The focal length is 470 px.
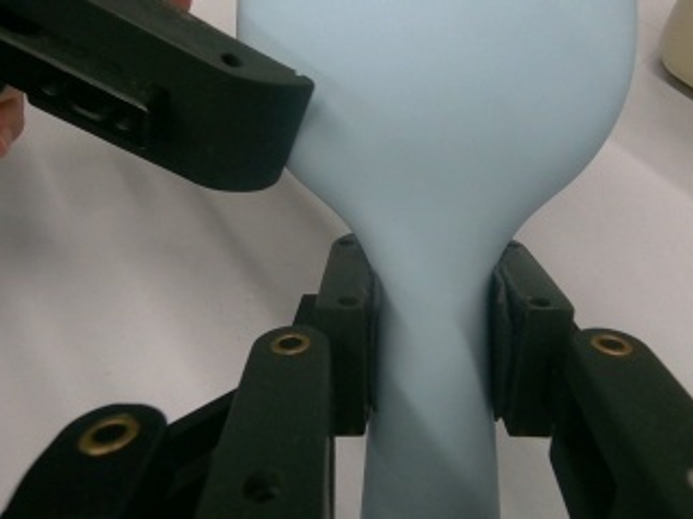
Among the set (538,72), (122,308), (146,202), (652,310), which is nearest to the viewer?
(538,72)

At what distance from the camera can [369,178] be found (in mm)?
74

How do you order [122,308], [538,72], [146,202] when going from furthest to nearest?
[146,202], [122,308], [538,72]

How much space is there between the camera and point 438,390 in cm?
7.6

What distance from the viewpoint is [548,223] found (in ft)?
0.597

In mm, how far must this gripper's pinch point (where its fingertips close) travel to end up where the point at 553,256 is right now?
88

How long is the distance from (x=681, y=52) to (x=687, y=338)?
13.0 cm

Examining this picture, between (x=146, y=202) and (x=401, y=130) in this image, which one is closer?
(x=401, y=130)

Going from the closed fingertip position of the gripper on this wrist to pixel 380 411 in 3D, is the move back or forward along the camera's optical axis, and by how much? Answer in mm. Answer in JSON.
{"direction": "back", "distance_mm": 32}

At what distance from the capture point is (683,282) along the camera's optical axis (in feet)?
0.534

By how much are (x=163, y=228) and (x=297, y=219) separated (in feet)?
0.184

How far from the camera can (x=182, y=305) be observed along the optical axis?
183 millimetres

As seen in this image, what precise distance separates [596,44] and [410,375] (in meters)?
0.058

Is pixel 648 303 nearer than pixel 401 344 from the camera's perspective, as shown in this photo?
No

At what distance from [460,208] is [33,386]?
0.171 m

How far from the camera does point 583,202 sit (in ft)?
0.605

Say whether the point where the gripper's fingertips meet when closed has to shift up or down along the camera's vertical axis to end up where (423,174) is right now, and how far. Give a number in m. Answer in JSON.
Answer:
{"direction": "up", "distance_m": 0.022}

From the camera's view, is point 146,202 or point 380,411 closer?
point 380,411

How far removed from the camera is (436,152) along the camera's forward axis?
7.1cm

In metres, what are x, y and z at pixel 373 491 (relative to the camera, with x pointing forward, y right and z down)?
(0.079, 0.005, 0.039)

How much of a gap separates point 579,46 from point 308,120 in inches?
1.62

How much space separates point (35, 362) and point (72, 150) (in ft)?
0.337

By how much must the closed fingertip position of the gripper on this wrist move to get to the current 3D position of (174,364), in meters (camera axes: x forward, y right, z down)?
(0.061, -0.079, 0.029)

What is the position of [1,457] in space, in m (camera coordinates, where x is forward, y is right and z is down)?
(0.163, -0.113, 0.065)

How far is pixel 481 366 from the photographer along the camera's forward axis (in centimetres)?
7.8

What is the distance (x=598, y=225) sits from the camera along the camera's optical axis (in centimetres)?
17.8

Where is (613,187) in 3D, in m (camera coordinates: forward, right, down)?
(0.186, 0.111, -0.030)
